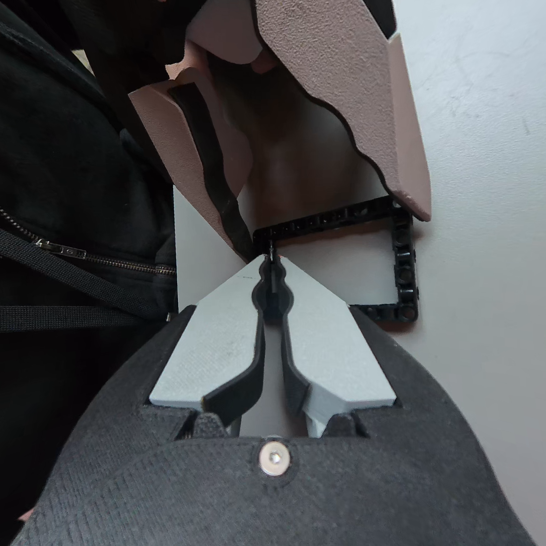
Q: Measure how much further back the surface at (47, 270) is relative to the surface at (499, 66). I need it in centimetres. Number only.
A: 6.6
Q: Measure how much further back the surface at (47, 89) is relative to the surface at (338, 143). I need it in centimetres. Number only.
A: 4.9
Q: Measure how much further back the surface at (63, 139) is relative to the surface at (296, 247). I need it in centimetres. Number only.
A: 4.5
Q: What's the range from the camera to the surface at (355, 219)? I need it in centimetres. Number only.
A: 12.7
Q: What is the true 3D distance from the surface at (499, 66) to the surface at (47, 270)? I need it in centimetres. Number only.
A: 26.1
